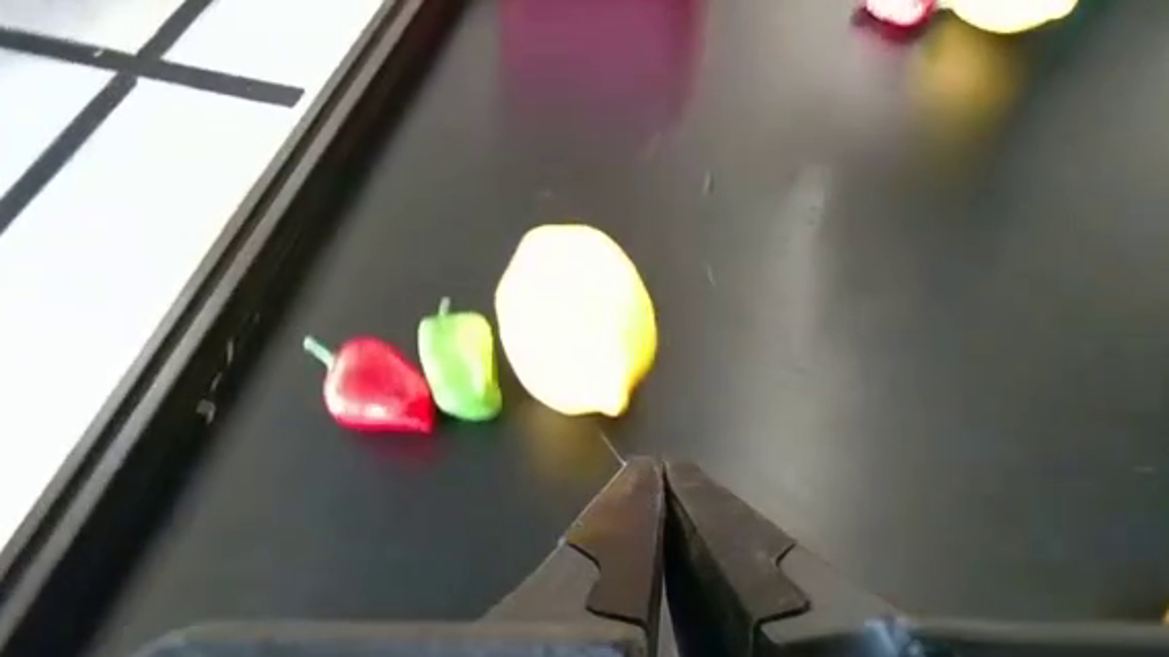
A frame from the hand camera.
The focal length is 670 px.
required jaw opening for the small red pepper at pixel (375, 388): 3.4 centimeters
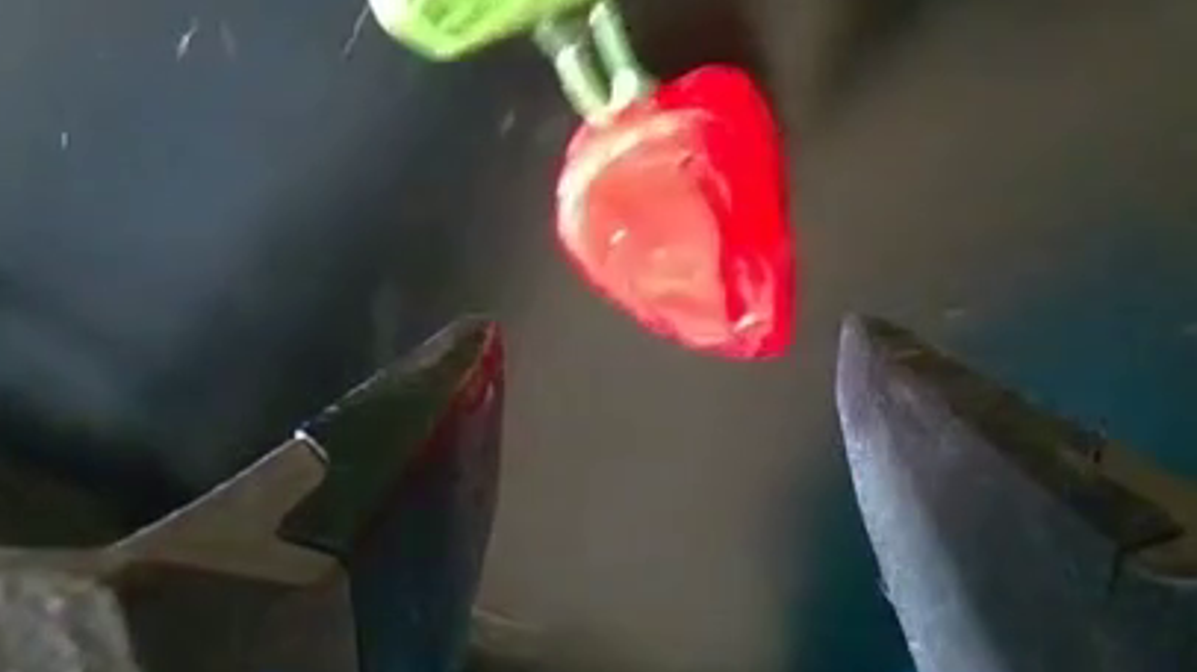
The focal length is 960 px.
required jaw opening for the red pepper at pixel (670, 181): 2.8 centimeters
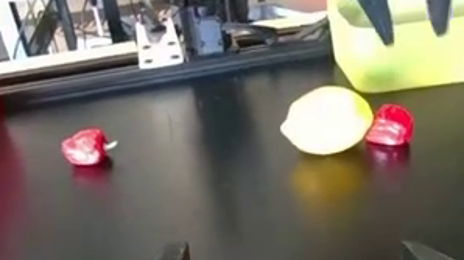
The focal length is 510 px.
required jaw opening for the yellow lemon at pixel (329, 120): 5.9 centimeters
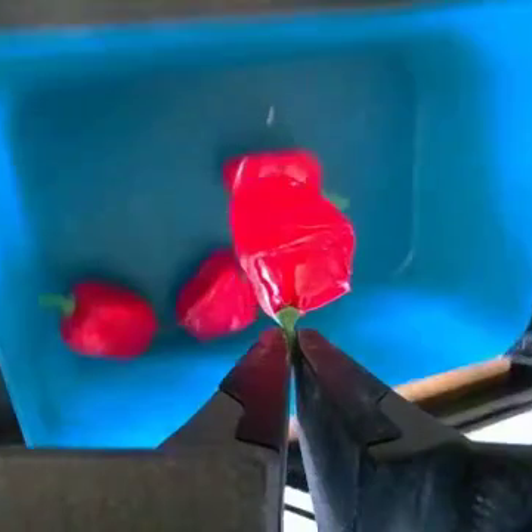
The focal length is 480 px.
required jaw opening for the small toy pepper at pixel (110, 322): 3.5 centimeters
